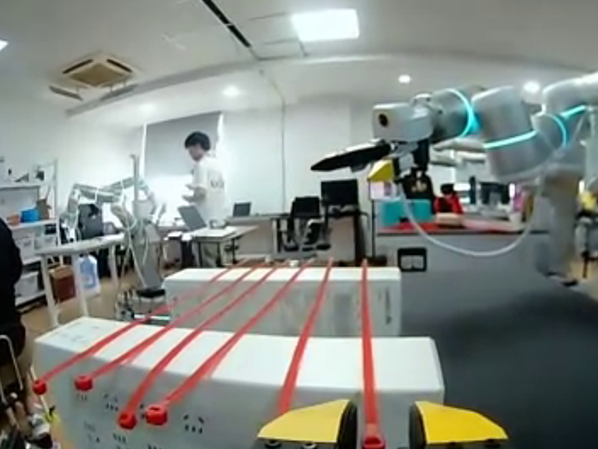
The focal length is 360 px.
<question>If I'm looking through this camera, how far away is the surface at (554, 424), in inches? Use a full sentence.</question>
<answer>The surface at (554, 424) is at a depth of 8.3 in.</answer>
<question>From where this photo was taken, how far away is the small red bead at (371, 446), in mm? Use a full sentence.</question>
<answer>The camera sees the small red bead at (371, 446) at a depth of 93 mm.</answer>
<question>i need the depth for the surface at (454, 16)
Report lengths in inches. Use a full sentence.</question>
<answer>From the viewpoint of this photo, the surface at (454, 16) is 104.6 in away.</answer>
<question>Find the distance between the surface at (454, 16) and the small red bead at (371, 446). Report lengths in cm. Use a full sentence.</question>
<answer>A straight line from the surface at (454, 16) to the small red bead at (371, 446) would be 349.0 cm long.</answer>
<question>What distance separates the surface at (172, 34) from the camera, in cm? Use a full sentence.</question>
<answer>The surface at (172, 34) is at a depth of 301.0 cm.</answer>
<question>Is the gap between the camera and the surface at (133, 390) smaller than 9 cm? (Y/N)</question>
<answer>N</answer>
